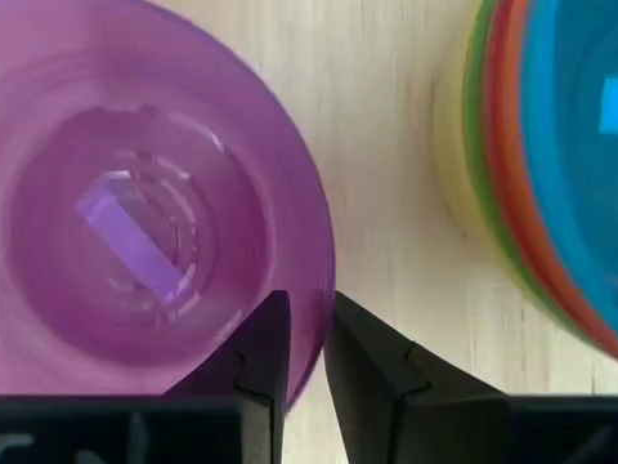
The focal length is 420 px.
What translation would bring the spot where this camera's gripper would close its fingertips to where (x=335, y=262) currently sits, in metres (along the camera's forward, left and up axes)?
(0.023, -0.008, 0.010)

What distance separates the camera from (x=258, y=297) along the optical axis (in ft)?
0.429

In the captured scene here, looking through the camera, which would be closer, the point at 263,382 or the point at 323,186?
the point at 263,382

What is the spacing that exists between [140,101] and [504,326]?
0.132 m

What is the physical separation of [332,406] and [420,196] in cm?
7.3

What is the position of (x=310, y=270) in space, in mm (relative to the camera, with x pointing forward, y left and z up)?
(132, 0, -12)

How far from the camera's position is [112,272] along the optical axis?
0.414ft

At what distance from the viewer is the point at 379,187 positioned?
0.131m

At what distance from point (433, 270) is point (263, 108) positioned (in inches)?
2.85

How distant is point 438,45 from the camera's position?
0.418ft

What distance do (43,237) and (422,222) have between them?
11.9 cm

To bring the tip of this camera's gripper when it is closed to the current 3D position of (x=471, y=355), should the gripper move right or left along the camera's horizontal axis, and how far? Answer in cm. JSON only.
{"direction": "right", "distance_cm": 5.1}

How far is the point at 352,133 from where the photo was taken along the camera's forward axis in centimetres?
12.9

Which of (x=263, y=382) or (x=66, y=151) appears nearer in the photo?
(x=263, y=382)

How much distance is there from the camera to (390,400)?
66 mm

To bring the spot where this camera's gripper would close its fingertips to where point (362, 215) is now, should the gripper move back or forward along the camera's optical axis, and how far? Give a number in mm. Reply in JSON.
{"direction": "forward", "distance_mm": 22}

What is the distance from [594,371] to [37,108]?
0.628 feet

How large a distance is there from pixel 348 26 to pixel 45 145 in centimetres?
9.8

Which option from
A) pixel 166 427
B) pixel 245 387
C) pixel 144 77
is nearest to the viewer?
pixel 166 427

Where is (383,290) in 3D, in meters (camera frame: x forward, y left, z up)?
(0.135, -0.023, -0.019)

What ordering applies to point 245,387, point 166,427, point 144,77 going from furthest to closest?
1. point 144,77
2. point 245,387
3. point 166,427

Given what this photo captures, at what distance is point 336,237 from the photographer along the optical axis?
0.132m

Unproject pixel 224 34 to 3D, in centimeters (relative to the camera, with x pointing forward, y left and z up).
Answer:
(12.4, 2.5, 5.9)

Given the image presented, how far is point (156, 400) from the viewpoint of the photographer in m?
0.035

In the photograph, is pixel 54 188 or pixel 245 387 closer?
pixel 245 387

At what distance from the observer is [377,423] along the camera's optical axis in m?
0.072

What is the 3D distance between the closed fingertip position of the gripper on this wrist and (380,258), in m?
0.034
